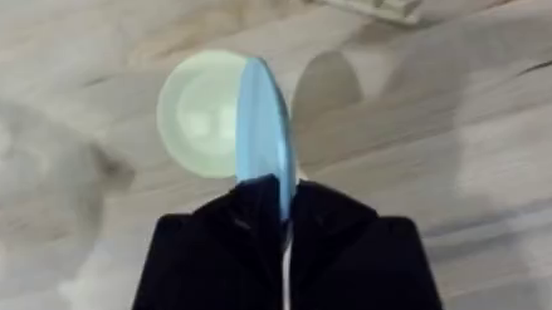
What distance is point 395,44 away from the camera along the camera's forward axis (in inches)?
15.73

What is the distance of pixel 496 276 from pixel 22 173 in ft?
1.524

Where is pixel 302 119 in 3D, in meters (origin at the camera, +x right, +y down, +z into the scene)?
(0.024, -0.032, 0.419)

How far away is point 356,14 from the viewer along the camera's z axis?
402 mm

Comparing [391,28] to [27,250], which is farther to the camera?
[27,250]

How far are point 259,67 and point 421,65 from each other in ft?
0.756

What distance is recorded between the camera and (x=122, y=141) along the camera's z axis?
1.463ft

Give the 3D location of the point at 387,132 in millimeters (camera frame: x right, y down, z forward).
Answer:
(100, -20, 409)

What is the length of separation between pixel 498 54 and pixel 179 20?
0.283 meters

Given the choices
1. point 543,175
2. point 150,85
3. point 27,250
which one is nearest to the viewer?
point 543,175

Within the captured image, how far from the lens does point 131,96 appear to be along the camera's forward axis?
44.0cm

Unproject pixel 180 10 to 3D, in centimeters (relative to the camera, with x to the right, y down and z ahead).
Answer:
(-8.8, -13.3, 42.4)

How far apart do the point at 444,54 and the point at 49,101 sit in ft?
1.222

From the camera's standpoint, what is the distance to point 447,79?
397 mm

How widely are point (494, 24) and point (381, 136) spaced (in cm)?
13.2

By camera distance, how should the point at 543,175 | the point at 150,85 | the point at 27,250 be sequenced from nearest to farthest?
the point at 543,175
the point at 150,85
the point at 27,250

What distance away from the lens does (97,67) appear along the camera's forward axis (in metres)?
0.442

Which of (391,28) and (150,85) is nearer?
(391,28)

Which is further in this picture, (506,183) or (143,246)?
(143,246)

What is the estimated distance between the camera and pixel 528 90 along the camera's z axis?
388 millimetres

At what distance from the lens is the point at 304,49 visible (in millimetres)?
412

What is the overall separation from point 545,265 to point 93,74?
0.449 metres

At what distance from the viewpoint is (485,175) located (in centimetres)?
40.0
